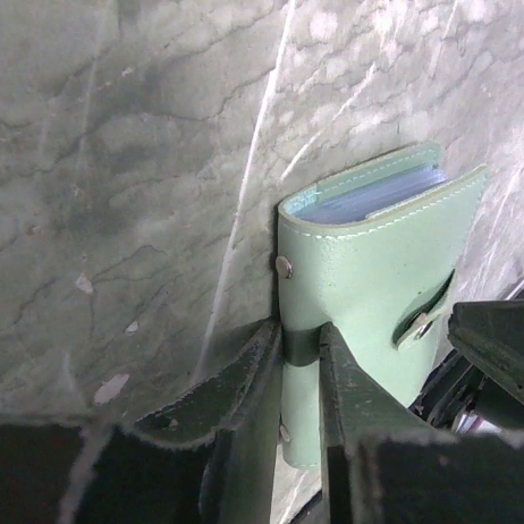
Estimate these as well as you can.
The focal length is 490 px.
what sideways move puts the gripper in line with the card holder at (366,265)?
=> right by 0.7 inches
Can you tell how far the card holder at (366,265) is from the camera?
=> roughly 5.3 inches
